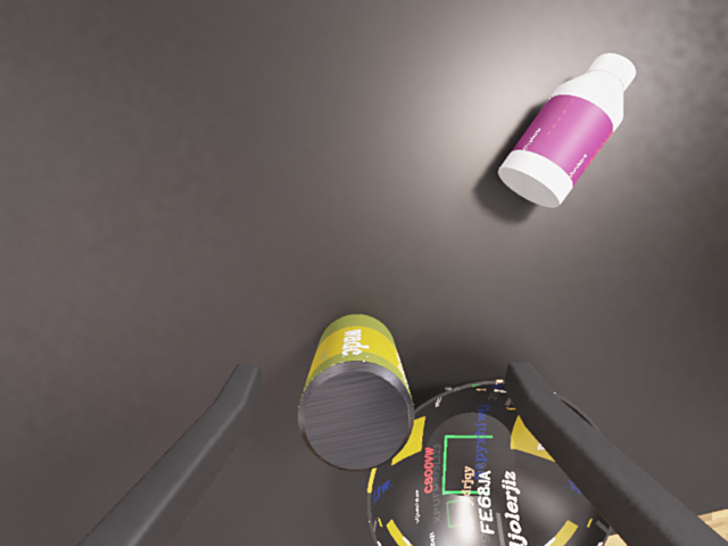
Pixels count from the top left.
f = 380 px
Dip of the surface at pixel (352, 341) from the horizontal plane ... 90°
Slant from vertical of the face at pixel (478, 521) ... 53°
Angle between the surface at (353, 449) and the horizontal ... 0°
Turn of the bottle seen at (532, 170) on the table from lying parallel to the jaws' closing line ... 55°
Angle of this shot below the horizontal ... 83°
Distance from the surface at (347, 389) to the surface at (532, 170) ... 7.7 inches
